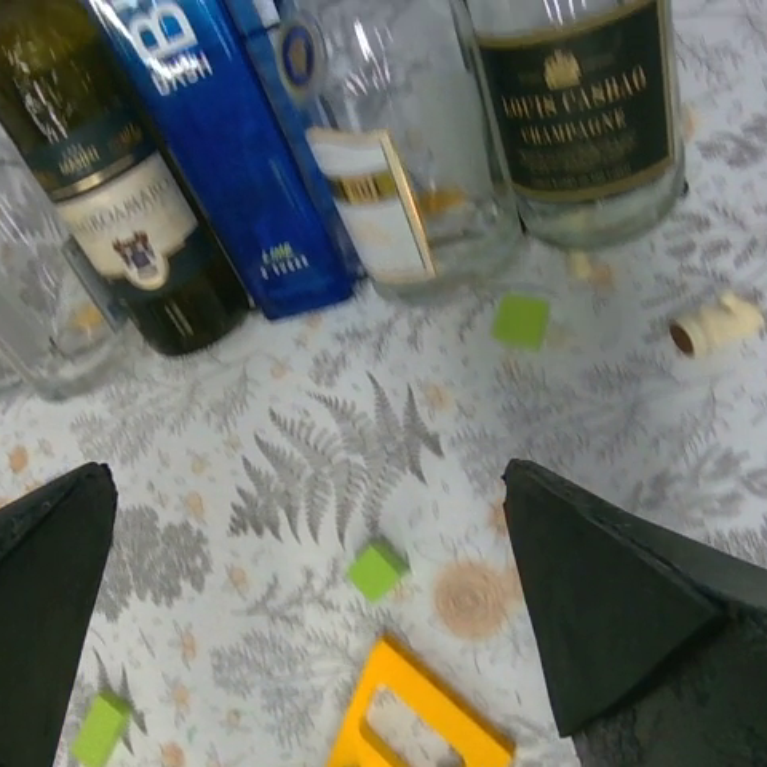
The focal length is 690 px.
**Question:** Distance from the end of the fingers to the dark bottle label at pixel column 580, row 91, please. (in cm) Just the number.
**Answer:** 24.3

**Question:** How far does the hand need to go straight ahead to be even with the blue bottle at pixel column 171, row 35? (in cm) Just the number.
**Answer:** 24.7

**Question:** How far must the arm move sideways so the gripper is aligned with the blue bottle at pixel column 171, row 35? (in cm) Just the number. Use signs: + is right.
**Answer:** -6.4

